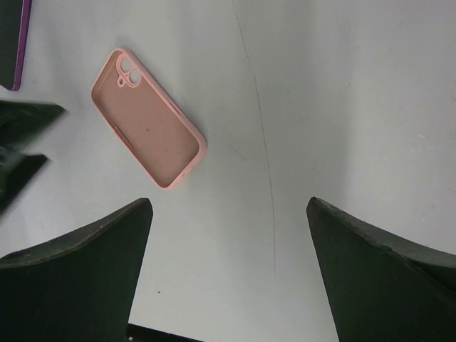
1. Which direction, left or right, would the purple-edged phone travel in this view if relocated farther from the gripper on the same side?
left
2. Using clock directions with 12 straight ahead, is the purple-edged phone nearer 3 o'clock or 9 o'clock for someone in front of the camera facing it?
3 o'clock
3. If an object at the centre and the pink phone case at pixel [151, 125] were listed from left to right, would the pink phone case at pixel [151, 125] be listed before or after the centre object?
before
